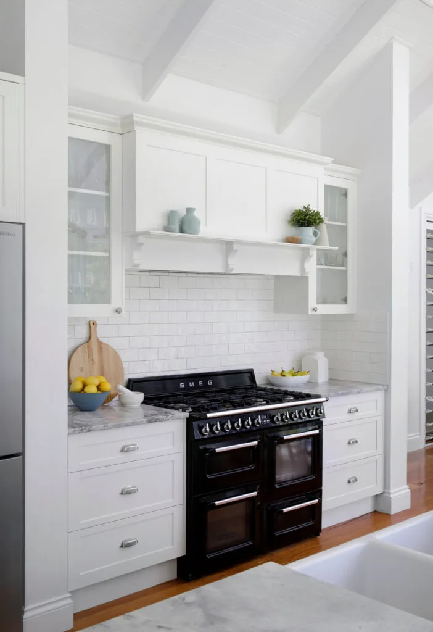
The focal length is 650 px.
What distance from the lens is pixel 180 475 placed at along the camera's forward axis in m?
3.70

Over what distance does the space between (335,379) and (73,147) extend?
291 cm

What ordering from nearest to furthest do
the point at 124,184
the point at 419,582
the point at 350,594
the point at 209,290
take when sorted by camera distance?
the point at 350,594, the point at 419,582, the point at 124,184, the point at 209,290

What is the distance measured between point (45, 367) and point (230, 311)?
2.01m

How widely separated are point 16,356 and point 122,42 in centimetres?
219

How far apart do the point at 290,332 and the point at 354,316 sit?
1.74 ft

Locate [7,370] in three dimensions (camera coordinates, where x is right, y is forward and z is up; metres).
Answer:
(-0.95, 2.94, -0.24)

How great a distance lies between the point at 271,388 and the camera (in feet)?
15.8

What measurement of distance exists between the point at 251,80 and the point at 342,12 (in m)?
0.77

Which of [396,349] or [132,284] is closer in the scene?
[132,284]

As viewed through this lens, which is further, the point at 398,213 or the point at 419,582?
the point at 398,213

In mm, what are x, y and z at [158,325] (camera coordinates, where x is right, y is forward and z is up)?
(-395, 4391, -65)

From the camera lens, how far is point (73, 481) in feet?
10.6

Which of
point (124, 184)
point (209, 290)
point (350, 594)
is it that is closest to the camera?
point (350, 594)

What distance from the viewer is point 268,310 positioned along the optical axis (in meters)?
5.14

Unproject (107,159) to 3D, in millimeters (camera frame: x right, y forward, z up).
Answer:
(-641, 3812, 920)

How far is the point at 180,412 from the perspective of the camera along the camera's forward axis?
368 cm

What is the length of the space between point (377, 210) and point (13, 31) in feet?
10.0

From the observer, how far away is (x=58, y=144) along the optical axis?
3121 millimetres

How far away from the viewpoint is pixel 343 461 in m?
4.73

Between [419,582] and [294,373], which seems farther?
[294,373]

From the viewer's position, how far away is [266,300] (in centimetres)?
512

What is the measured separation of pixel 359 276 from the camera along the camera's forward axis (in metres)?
5.25
